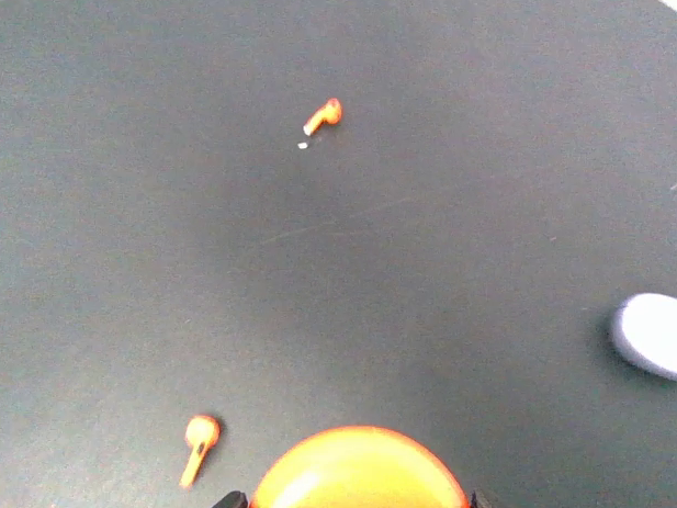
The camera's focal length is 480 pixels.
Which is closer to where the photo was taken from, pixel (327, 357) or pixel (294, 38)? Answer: pixel (327, 357)
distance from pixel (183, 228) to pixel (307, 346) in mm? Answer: 116 mm
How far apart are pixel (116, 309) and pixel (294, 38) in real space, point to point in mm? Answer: 266 mm
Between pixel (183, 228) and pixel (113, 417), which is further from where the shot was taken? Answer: pixel (183, 228)
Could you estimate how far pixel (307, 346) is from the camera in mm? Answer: 285 mm
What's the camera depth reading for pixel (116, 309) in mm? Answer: 290 mm
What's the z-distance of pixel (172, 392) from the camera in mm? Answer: 269 mm
